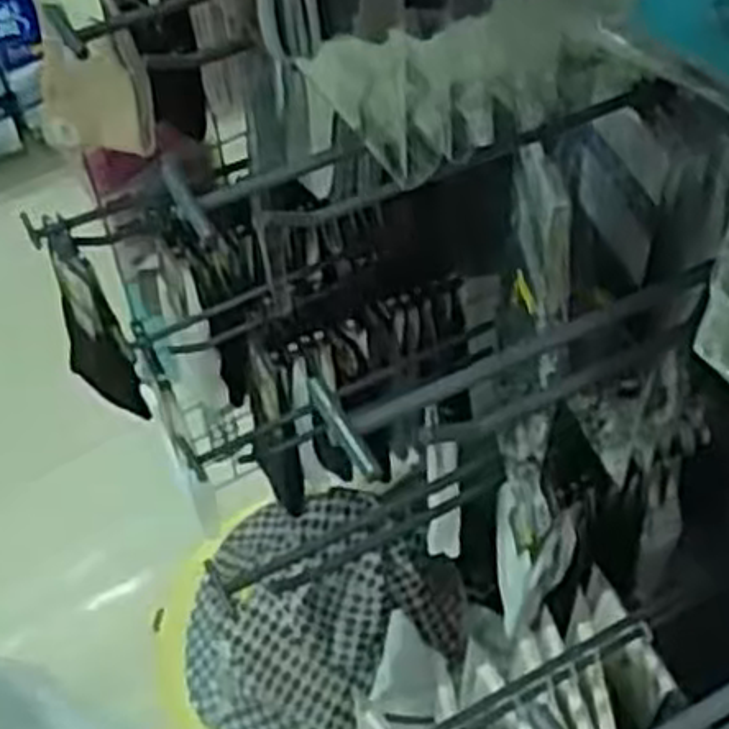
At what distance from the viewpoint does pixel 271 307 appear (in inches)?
35.86

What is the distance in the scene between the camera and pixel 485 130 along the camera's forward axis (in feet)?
1.559

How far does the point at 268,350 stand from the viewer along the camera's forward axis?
2.964 feet

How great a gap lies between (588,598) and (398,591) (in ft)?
1.954

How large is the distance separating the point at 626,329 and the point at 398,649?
736mm

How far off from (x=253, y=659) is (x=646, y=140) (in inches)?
36.29

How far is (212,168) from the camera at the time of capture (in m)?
0.910

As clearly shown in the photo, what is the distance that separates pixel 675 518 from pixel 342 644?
0.507 meters

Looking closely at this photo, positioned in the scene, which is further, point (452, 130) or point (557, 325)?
point (557, 325)

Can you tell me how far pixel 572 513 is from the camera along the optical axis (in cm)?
83.1

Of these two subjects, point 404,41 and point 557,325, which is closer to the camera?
point 404,41

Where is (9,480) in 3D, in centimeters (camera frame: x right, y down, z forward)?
(-67.7, 21.8, 219.9)

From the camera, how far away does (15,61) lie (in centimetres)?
195.4

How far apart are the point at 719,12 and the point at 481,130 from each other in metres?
0.163

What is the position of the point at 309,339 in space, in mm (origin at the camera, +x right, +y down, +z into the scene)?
(-43, -21, 905)

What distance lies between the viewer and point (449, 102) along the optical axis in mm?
450

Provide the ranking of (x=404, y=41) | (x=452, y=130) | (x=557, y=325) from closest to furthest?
(x=404, y=41)
(x=452, y=130)
(x=557, y=325)

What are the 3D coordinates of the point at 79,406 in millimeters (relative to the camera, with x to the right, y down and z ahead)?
(-528, 75, 2137)

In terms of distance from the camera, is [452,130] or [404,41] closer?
[404,41]

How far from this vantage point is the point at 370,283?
3.152 ft

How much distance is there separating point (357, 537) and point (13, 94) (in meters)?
1.191

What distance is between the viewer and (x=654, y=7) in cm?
33.2

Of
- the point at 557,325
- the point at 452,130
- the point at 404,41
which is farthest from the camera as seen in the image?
the point at 557,325
